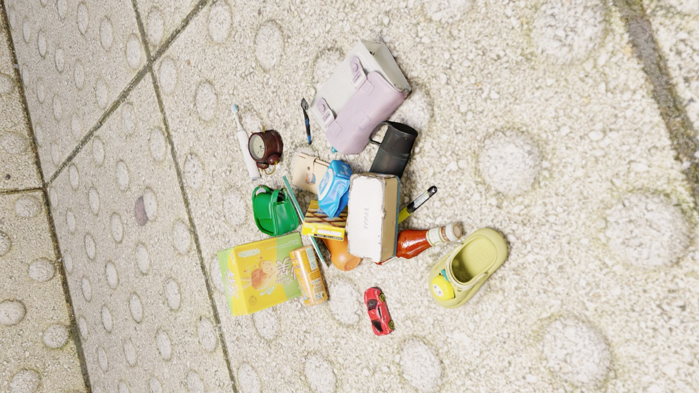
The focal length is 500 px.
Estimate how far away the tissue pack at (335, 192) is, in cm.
107.5
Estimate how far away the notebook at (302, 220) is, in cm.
116.4
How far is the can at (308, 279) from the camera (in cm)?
120.7
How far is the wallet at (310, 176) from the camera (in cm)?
119.3
